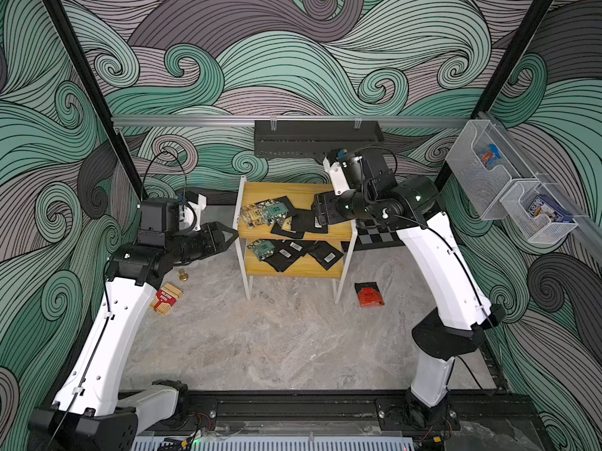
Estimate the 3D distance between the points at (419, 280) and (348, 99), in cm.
64.9
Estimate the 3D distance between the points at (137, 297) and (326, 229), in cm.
43.8
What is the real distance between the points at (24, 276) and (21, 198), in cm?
17.4
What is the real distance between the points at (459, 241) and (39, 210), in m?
1.294
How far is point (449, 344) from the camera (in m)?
0.466
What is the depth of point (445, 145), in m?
1.066
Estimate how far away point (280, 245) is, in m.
0.897
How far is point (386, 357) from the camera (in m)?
0.851
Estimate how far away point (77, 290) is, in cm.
83.8
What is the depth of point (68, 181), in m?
0.801
